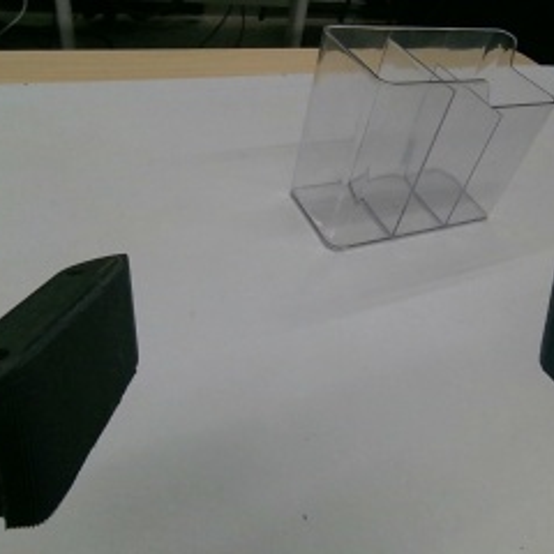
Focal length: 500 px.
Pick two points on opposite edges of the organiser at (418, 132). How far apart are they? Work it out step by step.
True span ~ 13.4 cm
Opposite edges: (302, 137), (532, 141)
Apparent span = sqrt((532 - 302)**2 + (141 - 137)**2) = 230 px
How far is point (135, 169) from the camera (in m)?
0.303
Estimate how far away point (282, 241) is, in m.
0.284
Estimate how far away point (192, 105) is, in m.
0.367
